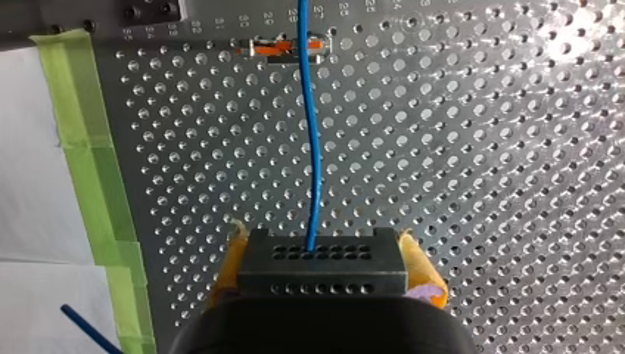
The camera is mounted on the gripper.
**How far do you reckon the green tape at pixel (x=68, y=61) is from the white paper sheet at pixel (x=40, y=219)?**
15.8 centimeters

